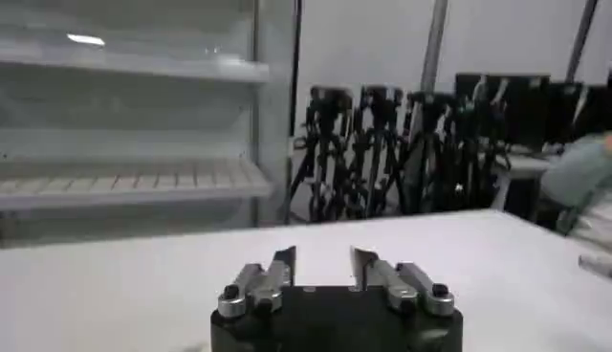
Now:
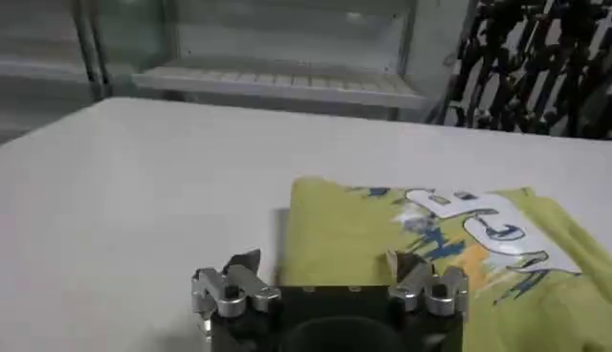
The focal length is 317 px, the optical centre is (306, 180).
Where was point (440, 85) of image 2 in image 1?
[282, 169]
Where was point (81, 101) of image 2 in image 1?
out of view
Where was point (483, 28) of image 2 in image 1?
[316, 117]
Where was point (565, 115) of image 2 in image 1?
[394, 180]
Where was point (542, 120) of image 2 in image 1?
[377, 185]
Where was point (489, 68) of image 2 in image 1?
[326, 150]
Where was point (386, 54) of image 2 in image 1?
[239, 142]
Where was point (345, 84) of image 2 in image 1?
[196, 178]
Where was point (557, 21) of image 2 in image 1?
[368, 109]
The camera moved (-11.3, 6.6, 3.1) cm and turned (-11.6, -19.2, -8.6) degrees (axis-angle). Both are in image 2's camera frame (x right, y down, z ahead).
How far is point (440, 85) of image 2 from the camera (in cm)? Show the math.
Match in image 1: (282, 169)
Lens distortion: small
Without the rotation = (282, 169) rotated by (11.6, 19.2, 8.6) degrees = (398, 106)
Disparity in x = 398 - 440 = -42 px
Pixels from centre = 398 - 306 = 92 px
Depth = (focal length * move right - pixels from centre * move ahead) / disparity = (317 * (-11.3) - 92 * 3.1) / (-42) = (-3582.1 - 285.2) / (-42) = -3867.3 / (-42) = 92.1 cm
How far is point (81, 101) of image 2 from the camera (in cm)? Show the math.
Match in image 1: out of view, so can't triangulate
Estimated depth: about 129.4 cm
